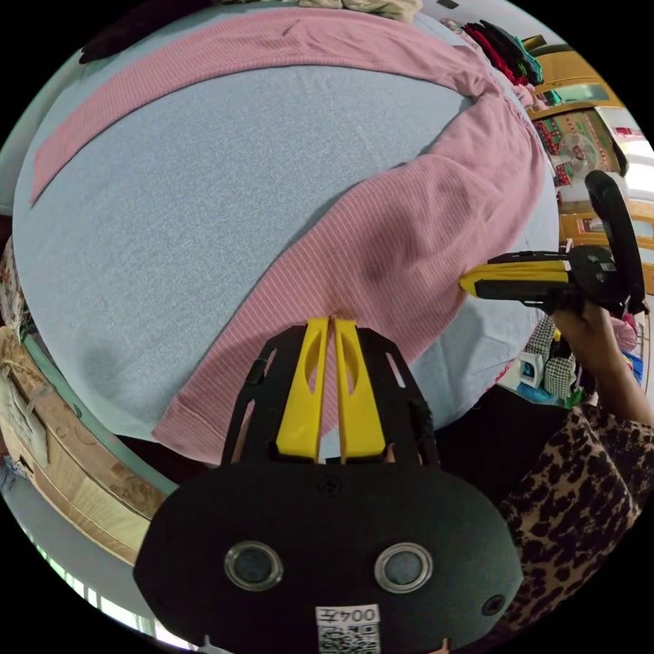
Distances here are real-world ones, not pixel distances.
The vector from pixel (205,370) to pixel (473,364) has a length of 0.291 metres.
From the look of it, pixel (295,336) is 0.111 metres from the camera.
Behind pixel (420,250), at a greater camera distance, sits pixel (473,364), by 0.067 metres.
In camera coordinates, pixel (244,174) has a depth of 0.120 metres.
